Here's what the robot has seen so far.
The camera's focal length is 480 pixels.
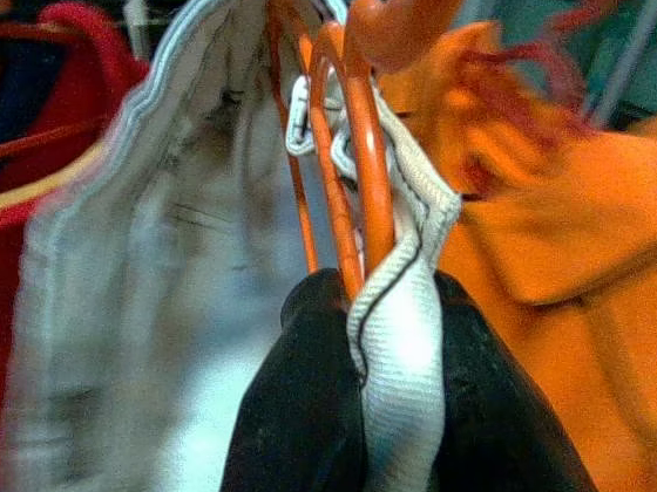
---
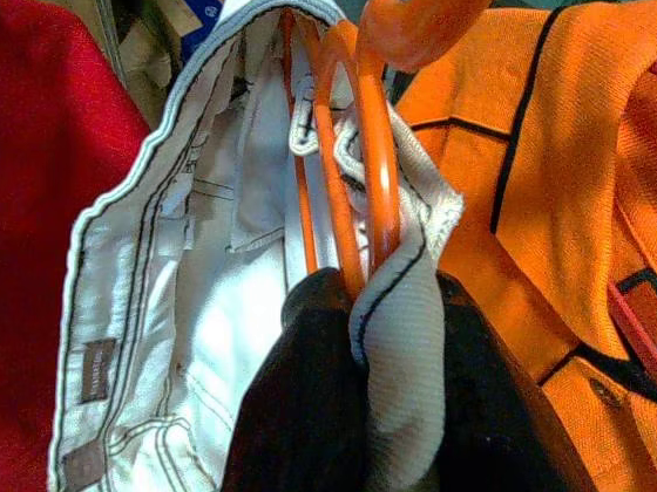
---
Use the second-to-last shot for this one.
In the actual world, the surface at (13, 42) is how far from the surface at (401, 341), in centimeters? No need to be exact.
about 33 cm
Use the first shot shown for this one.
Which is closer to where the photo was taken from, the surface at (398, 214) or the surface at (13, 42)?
the surface at (398, 214)
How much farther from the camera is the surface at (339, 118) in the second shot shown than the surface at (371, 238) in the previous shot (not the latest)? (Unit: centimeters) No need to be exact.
3 cm
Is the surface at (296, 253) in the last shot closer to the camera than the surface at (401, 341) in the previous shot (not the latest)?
no
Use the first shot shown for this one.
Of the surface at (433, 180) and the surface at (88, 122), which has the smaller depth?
the surface at (433, 180)
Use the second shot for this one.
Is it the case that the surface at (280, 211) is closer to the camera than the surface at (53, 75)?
yes
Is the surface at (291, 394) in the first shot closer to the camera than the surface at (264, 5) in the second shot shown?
yes
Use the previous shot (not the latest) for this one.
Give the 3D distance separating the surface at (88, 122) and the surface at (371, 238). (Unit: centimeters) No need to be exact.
about 33 cm
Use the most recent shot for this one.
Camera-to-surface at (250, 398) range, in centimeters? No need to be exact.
about 7 cm
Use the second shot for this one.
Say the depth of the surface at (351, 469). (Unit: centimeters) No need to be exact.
about 5 cm
